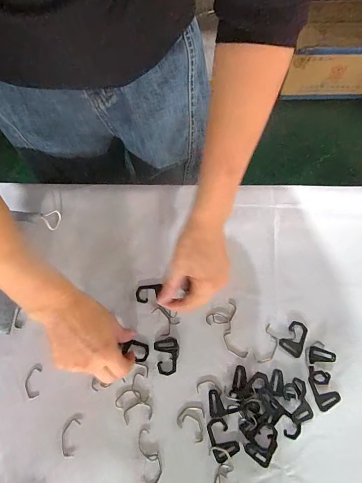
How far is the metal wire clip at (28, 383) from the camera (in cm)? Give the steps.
Endpoints: (34, 364), (30, 399)
True size ≈ 4.3 cm
Apparent size = sqrt((34 - 30)^2 + (399 - 364)^2) = 35 px
Focal length ≈ 300 px
Depth = focal length * true size / apparent size = 300 * 4.3 / 35 = 36.9 cm
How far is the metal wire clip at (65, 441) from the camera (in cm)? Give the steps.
Endpoints: (75, 414), (65, 458)
True size ≈ 5.2 cm
Apparent size = sqrt((75 - 65)^2 + (458 - 414)^2) = 45 px
Depth = focal length * true size / apparent size = 300 * 5.2 / 45 = 34.7 cm
